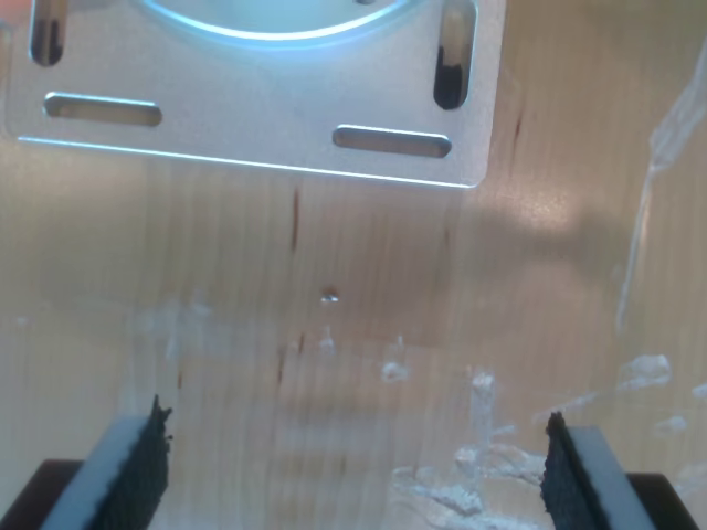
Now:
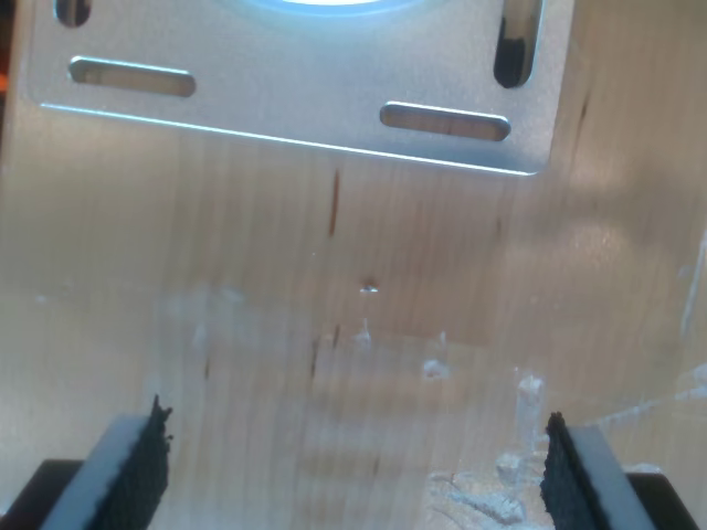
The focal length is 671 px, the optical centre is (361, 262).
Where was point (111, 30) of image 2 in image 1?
[82, 68]
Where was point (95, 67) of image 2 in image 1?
[68, 103]
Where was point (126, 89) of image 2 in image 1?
[98, 121]
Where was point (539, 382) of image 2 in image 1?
[490, 379]
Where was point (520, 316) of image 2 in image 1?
[470, 318]
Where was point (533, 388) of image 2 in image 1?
[485, 384]
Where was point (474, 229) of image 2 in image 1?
[424, 239]
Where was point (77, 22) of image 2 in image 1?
[51, 61]
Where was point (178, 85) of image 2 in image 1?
[145, 116]
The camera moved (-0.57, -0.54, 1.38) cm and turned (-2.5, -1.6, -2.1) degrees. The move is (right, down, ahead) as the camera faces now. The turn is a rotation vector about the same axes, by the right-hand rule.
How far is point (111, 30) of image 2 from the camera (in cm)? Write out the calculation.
In image 1: (82, 68)
Lens distortion: small
With the camera's turn undone = (82, 68) rotated by (2.5, 1.6, 2.1) degrees = (108, 28)
Disparity in x = 108 - 111 = -3 px, too small to triangulate
Estimated depth: about 16.6 cm
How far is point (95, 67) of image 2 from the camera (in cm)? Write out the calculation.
In image 1: (68, 103)
Lens distortion: small
With the camera's turn undone = (68, 103) rotated by (2.5, 1.6, 2.1) degrees = (93, 63)
Disparity in y = 63 - 67 = -4 px, too small to triangulate
Estimated depth: about 16.7 cm
